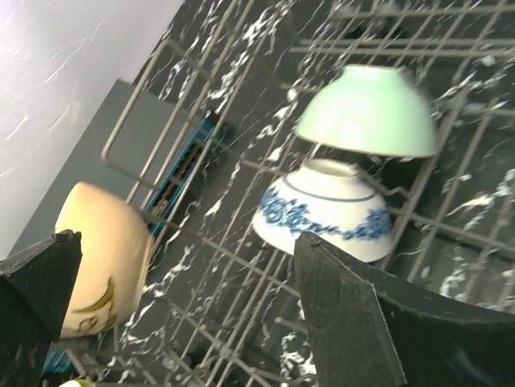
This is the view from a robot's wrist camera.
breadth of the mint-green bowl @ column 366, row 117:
95 millimeters
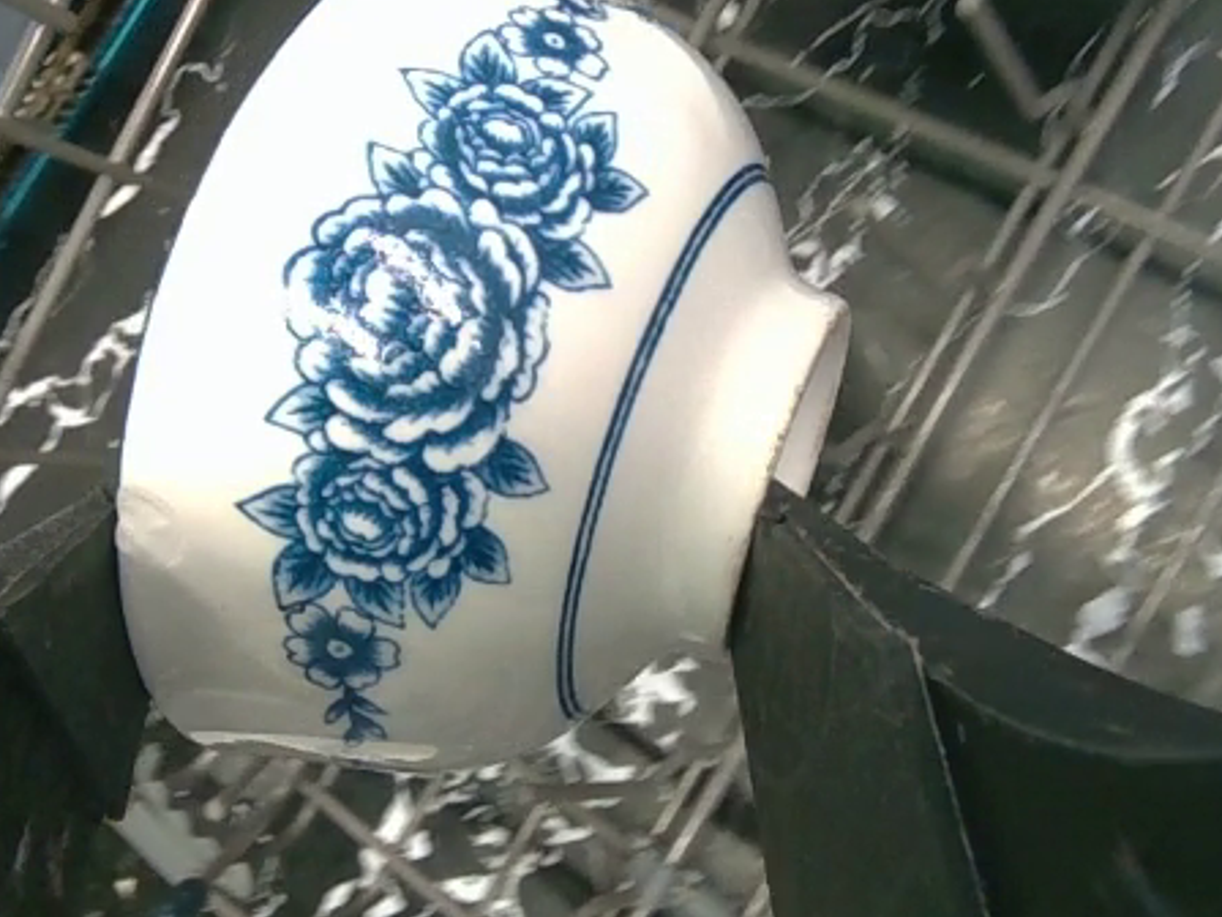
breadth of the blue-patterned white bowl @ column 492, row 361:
69 millimeters
